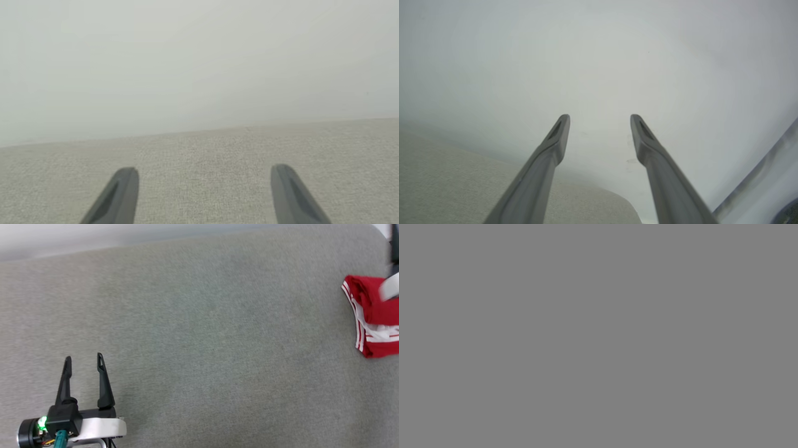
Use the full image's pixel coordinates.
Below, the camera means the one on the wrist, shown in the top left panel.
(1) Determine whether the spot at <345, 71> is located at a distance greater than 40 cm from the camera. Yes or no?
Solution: yes
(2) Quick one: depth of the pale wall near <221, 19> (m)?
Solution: Roughly 0.539 m from the viewpoint.
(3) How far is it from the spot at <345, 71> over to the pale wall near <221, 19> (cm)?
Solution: ~22.7 cm
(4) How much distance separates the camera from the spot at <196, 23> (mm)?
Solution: It's about 543 mm away.
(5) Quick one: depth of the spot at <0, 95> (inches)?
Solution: I'd estimate 24.0 in.
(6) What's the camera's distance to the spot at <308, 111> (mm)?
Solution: Maybe 594 mm.
